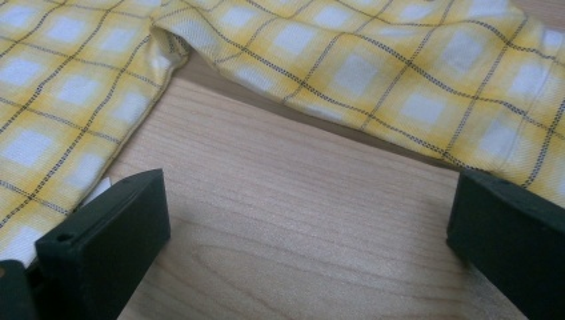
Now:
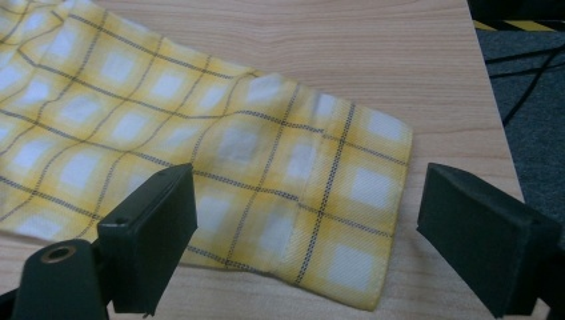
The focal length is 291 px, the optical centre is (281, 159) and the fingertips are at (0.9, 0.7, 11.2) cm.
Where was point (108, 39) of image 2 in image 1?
out of view
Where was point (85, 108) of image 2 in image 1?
out of view
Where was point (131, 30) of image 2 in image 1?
out of view
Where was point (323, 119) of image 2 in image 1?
[552, 48]
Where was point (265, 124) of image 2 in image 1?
[493, 39]
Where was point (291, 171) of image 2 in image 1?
[517, 88]
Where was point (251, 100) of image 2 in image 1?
[475, 15]
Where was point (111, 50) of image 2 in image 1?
out of view
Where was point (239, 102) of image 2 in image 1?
[459, 15]
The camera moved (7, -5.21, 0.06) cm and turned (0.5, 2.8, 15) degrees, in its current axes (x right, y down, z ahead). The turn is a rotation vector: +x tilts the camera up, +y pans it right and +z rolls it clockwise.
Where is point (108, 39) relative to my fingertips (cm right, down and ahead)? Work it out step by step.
Match in image 1: out of view, so can't triangulate
Estimated depth ≈ 15.1 cm
Right of the camera = (x − centre x) × depth ÷ focal length = (108 − 281) × 15.1 ÷ 291 = -9.0 cm
Down from the camera = (y − centre y) × depth ÷ focal length = (39 − 159) × 15.1 ÷ 291 = -6.2 cm
Offset = (right, down, depth) − fingertips = (-9.0, -6.2, 15.1) − (0.9, 0.7, 11.2) = (-9.9, -6.9, 3.9) cm
Is that point where the fingertips would close? no
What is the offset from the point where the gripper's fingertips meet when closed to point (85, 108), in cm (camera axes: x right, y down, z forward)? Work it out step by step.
Match in image 1: out of view, so can't triangulate
Estimated depth ≈ 14.1 cm
Right of the camera = (x − centre x) × depth ÷ focal length = (85 − 281) × 14.1 ÷ 291 = -9.5 cm
Down from the camera = (y − centre y) × depth ÷ focal length = (108 − 159) × 14.1 ÷ 291 = -2.5 cm
Offset = (right, down, depth) − fingertips = (-9.5, -2.5, 14.1) − (0.9, 0.7, 11.2) = (-10.4, -3.2, 2.9) cm
Is that point where the fingertips would close? no
